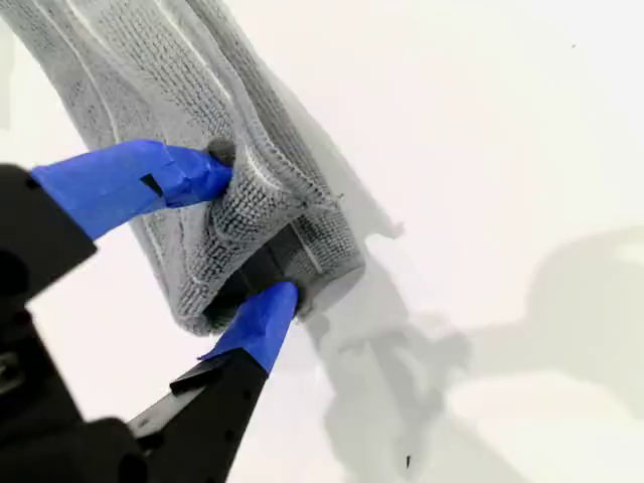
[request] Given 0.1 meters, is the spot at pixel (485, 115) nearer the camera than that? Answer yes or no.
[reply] no
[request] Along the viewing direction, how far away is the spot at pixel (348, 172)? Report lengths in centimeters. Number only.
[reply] 17
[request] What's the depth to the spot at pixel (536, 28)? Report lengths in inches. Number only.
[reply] 5
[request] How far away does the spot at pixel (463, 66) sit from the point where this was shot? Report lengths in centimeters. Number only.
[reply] 15
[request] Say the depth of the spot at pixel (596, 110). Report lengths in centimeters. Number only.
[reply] 13
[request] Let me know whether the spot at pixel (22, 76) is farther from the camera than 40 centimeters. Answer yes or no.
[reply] no
